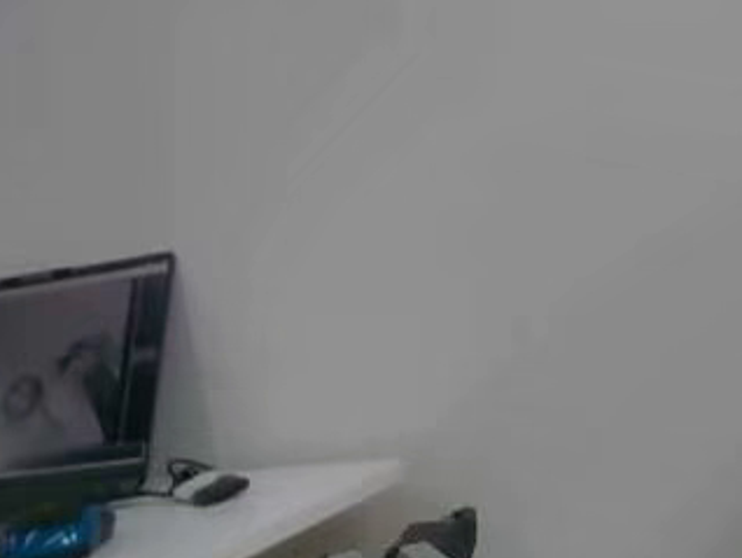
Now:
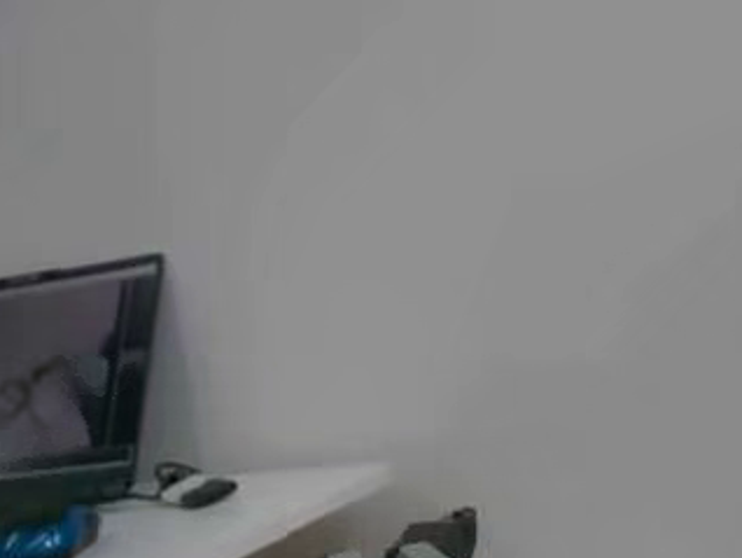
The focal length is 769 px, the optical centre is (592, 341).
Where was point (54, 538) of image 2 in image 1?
[71, 535]
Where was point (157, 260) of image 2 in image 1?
[168, 258]
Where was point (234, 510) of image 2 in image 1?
[243, 508]
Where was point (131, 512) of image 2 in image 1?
[144, 509]
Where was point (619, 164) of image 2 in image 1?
[626, 162]
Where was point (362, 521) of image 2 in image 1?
[368, 520]
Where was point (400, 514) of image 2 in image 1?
[404, 513]
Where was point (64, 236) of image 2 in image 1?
[75, 236]
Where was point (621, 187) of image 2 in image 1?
[629, 185]
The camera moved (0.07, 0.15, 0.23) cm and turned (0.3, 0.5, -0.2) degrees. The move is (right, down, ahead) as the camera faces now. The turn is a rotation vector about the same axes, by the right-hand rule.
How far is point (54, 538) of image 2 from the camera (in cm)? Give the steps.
Same point in image 1: (71, 535)
Lens distortion: too large to triangulate
Estimated depth ~ 47.0 cm
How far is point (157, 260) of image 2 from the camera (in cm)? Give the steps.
Same point in image 1: (168, 258)
Lens distortion: small
Corrected for the turn = (168, 258) rotated by (-0.3, -0.5, 0.2) degrees = (160, 260)
Parallax in x = 160 - 157 = 3 px, too small to triangulate
Estimated depth ~ 77.6 cm
